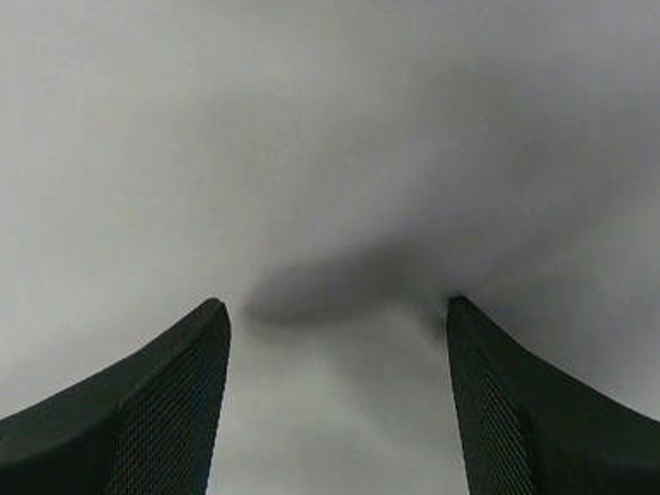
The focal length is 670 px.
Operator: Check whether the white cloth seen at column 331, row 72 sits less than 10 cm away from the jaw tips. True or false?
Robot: True.
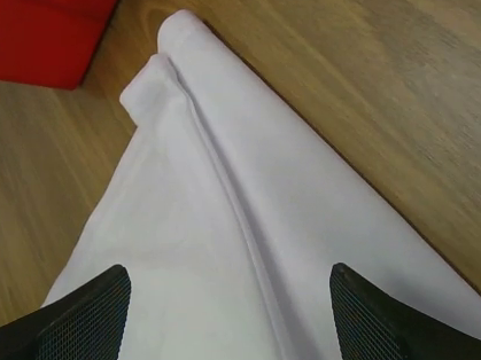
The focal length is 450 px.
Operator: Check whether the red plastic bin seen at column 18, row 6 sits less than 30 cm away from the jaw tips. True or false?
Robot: True.
